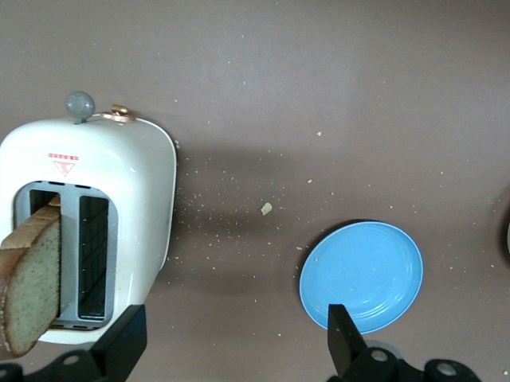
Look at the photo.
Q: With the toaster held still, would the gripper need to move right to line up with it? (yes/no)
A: no
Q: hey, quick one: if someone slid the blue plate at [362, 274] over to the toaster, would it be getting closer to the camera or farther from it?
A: closer
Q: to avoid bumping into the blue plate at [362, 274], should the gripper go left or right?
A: left
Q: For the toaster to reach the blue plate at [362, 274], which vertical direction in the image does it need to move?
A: down
